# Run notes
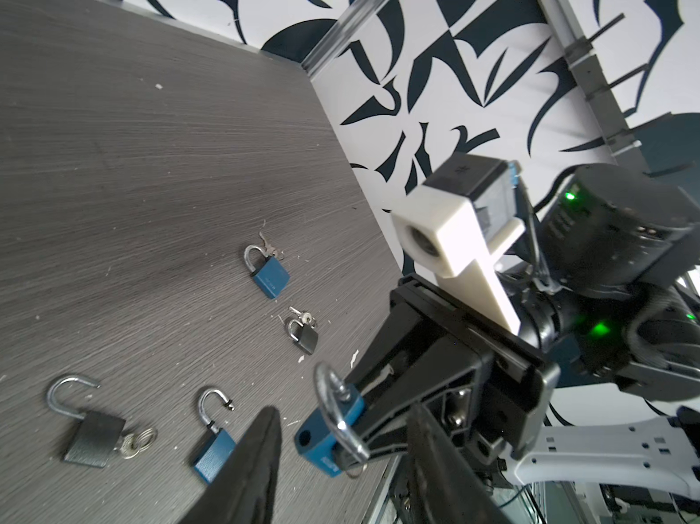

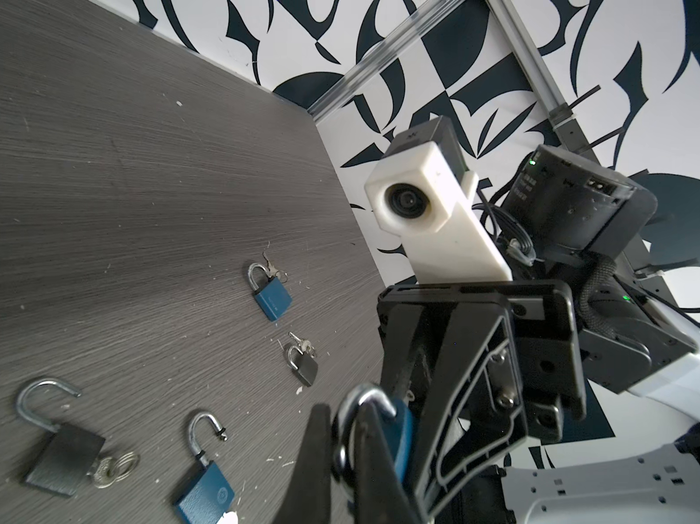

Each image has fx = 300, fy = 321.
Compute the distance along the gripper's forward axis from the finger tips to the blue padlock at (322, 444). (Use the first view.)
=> 3 cm.
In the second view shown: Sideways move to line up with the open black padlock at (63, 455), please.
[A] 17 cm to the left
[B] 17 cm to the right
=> [A]
